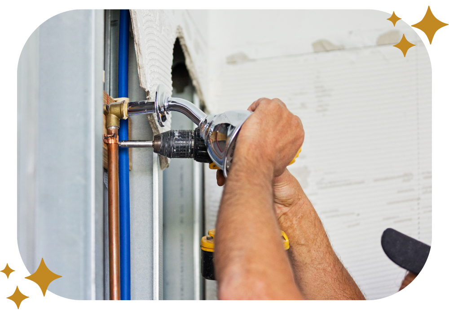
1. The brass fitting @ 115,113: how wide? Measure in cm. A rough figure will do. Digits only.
4
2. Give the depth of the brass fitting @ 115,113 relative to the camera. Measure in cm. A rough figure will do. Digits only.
63
